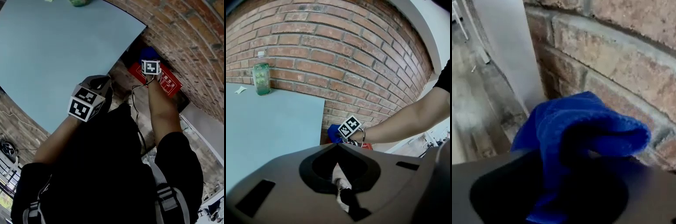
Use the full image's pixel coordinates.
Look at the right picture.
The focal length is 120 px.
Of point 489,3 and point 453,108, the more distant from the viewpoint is point 453,108.
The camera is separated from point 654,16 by 2.3 inches.
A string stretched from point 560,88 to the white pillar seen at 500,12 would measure 6.9 inches.
